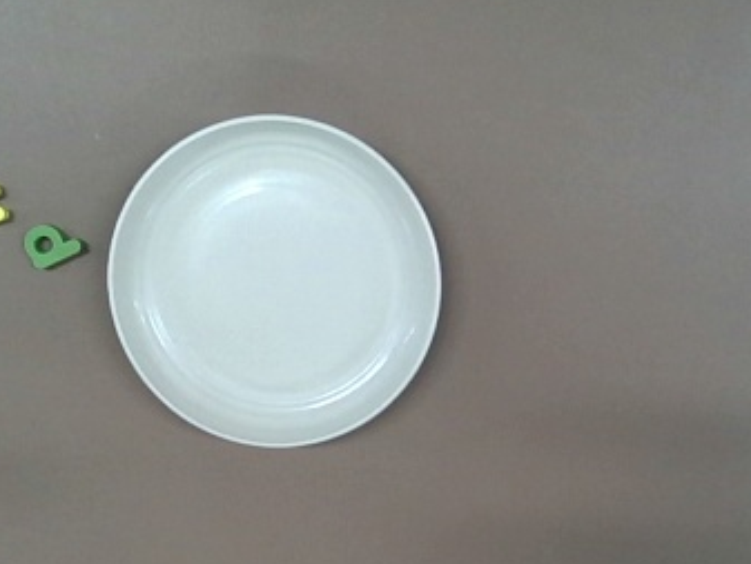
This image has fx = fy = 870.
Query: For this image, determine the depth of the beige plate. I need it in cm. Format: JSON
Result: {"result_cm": 53.4}
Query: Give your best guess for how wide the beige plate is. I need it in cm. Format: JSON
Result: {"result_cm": 20.1}
